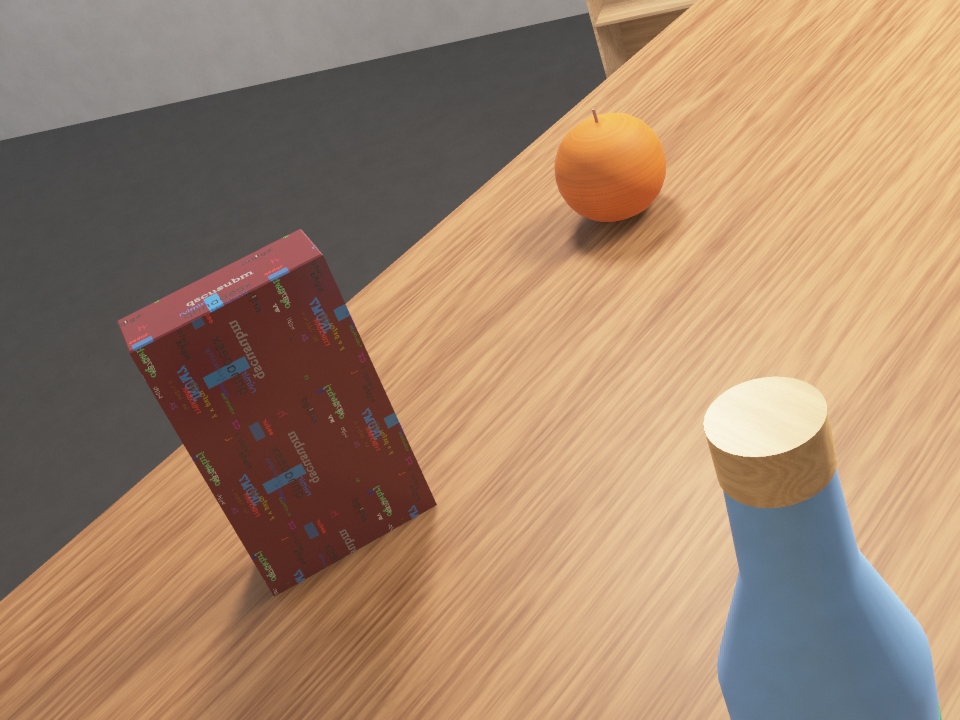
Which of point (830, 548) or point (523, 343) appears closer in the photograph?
point (830, 548)

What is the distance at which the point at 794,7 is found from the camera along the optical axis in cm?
106.9

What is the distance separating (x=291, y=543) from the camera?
2.105 ft

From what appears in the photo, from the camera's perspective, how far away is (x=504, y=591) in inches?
23.67

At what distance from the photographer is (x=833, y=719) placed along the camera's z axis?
1.042ft

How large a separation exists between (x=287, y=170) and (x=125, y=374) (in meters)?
0.889

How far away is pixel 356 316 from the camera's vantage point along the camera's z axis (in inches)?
34.29

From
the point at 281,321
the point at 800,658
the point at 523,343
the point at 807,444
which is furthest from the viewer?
the point at 523,343

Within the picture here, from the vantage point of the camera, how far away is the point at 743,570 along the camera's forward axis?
1.037ft

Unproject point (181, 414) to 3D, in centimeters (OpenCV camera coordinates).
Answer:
(-14.6, 2.7, 58.3)

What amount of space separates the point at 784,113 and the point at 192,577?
0.556 meters

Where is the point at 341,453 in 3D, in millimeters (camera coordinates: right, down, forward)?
(-73, 49, 630)

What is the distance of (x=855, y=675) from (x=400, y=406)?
47.4cm

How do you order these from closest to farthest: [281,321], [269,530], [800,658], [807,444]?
[807,444], [800,658], [281,321], [269,530]

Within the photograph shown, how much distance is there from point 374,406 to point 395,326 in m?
0.221

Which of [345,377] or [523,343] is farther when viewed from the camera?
[523,343]

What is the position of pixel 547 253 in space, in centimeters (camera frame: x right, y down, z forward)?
(4.9, -7.7, 85.7)

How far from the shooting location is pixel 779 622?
12.36 inches

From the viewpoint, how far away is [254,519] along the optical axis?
62.6cm

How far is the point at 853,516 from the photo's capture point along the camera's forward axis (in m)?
0.569

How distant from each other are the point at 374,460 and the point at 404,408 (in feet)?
0.393

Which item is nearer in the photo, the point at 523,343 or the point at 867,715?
the point at 867,715

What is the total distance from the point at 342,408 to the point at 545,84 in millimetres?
2695
